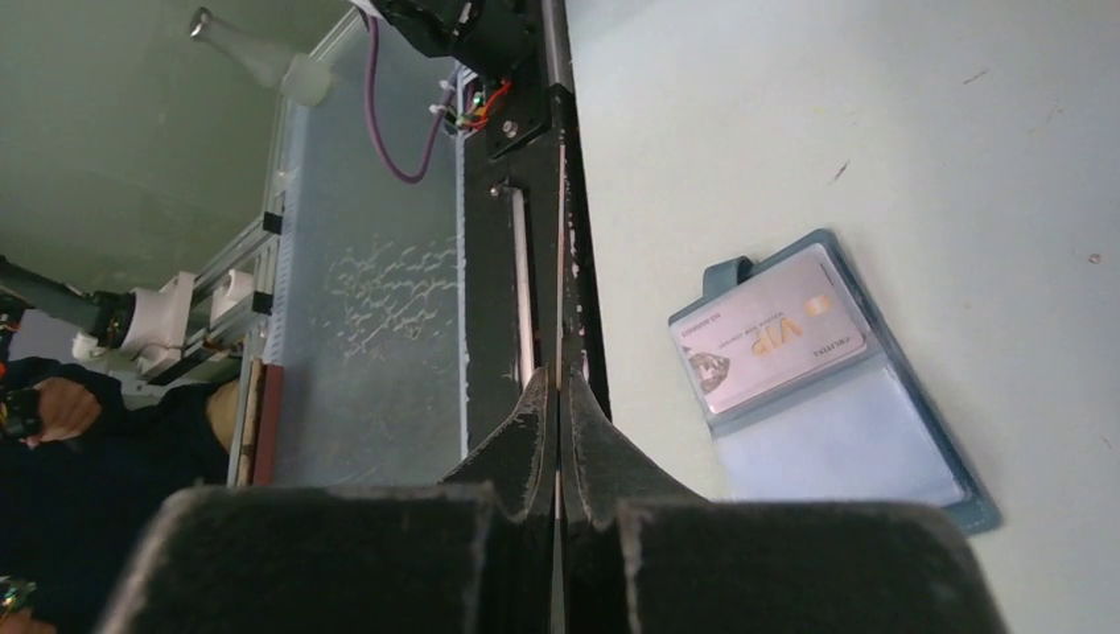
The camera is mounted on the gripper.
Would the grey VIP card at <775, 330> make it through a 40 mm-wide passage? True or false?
false
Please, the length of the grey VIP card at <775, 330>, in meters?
around 0.089 m
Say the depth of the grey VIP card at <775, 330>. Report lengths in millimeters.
around 296 mm
